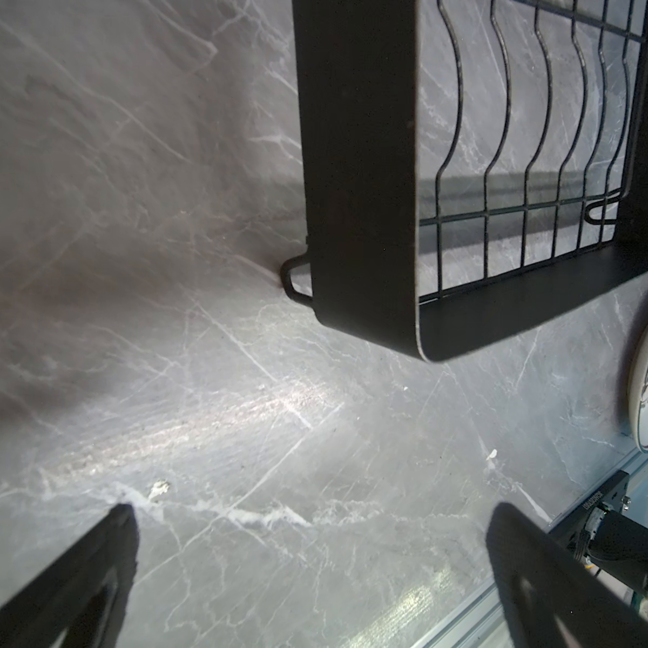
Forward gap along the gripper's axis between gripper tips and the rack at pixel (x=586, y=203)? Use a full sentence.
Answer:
For the fingertips to be even with the rack at pixel (x=586, y=203), the arm must advance 23.3 centimetres.
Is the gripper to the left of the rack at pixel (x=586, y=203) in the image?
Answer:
Yes.
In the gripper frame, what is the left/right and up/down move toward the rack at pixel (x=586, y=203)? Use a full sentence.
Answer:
To line the gripper up with the rack at pixel (x=586, y=203) in its own frame, it should move 21.4 centimetres right and 3.4 centimetres up.
